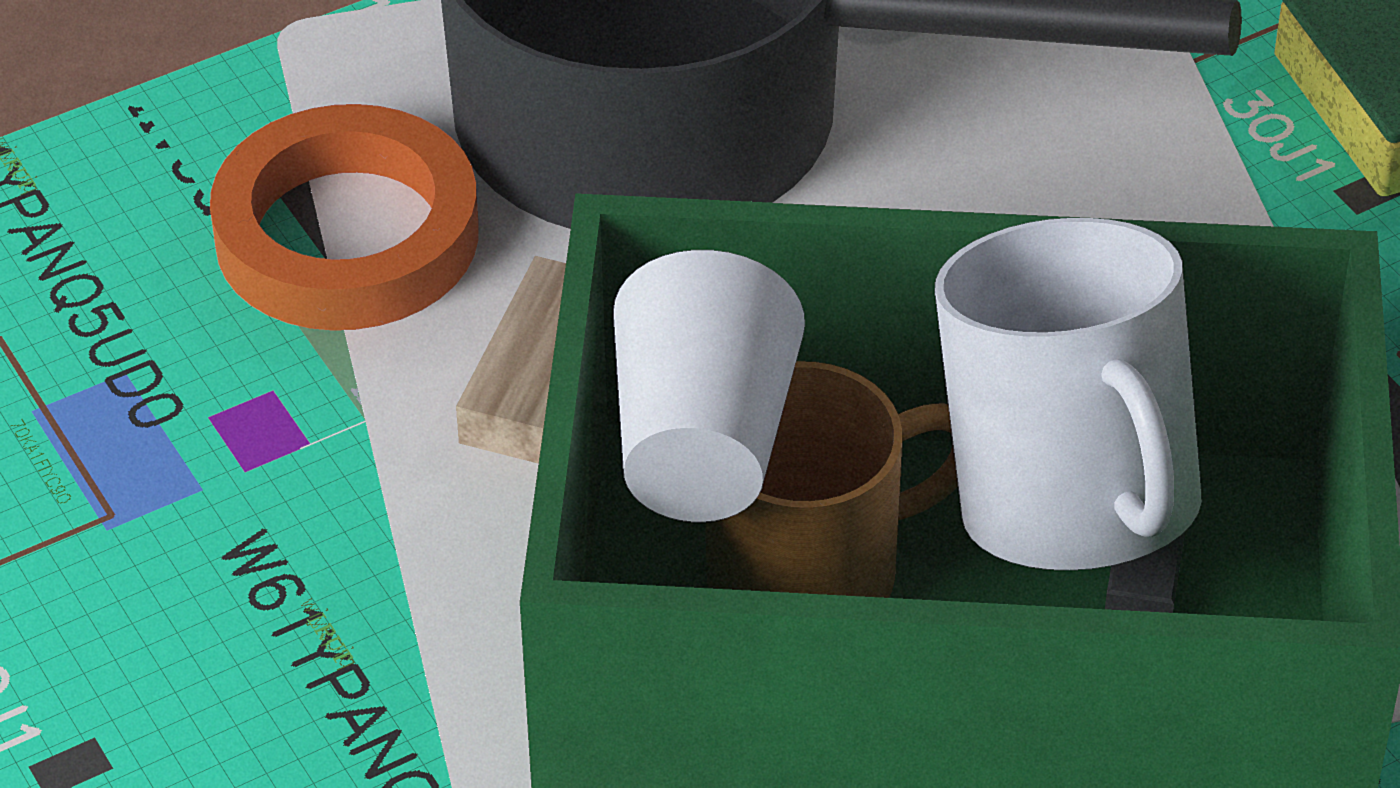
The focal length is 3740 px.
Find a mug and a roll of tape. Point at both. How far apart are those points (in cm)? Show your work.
Mug: at (1070, 402), depth ≈ 132.6 cm
Roll of tape: at (353, 280), depth ≈ 151.4 cm
Difference across the image ≈ 27.6 cm
Depth difference = 151.4 − 132.6 = 18.8 cm
Total distance = √(difference across the image² + depth difference²) = √(27.6² + 18.8²) = 33.4 cm
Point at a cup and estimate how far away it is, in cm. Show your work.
Location: (702, 379)
Edges: (704, 250), (721, 518)
Size in the image = √((721 − 704)² + (518 − 250)²) = 269 px
Actual size ≈ 9.7 cm
Depth = focal length × actual size / size in the image = 3740 × 9.7 / 269 = 134.9 cm
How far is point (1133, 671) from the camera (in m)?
1.278
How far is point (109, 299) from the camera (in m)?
1.543
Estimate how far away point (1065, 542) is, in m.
1.356
